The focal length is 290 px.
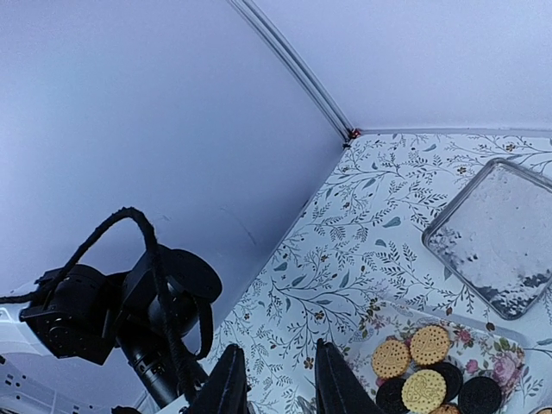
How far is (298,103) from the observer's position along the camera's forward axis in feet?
2.162

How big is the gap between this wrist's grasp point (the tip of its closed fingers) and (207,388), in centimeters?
3.5

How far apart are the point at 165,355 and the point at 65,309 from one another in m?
0.094

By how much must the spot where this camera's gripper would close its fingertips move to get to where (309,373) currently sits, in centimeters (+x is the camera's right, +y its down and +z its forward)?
(4.3, 18.0, 26.6)

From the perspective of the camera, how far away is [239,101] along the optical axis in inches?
22.98

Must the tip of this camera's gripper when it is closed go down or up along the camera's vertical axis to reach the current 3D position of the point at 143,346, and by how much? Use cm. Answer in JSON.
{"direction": "down", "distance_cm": 7.2}

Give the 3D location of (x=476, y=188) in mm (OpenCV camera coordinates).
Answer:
(291, -25, 361)

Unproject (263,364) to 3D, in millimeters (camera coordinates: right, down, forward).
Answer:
(-21, 252, 421)

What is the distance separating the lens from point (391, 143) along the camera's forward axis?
56.4 cm

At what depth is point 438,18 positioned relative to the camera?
327mm

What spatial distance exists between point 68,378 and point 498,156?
0.937m

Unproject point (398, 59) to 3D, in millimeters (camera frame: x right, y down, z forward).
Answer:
(215, -257, 445)

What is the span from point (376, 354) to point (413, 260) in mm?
139

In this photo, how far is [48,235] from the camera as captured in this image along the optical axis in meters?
0.424

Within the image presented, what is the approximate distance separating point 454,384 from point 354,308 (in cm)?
18.5

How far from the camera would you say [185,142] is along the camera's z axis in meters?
0.541

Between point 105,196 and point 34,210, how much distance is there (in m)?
0.144

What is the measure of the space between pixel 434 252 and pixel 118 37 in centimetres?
63.7

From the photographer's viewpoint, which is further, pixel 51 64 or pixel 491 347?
pixel 51 64

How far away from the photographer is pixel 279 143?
0.647 meters

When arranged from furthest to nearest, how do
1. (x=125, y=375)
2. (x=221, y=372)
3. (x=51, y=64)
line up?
(x=125, y=375) > (x=51, y=64) > (x=221, y=372)

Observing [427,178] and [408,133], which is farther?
[408,133]

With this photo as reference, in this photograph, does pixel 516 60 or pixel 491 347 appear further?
pixel 516 60

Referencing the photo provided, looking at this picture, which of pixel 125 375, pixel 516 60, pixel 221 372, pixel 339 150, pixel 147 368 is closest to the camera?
pixel 221 372

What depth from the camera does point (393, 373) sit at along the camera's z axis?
27.6 centimetres

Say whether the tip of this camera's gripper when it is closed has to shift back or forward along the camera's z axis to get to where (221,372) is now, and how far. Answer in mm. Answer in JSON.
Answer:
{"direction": "back", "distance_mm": 22}

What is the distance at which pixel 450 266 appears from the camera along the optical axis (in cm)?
32.5
